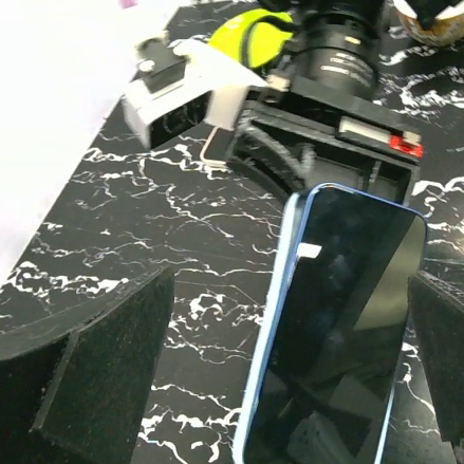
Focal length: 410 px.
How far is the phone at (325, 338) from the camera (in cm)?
21.2
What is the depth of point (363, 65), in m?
0.233
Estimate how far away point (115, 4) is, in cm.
69.1
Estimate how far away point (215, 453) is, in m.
0.379
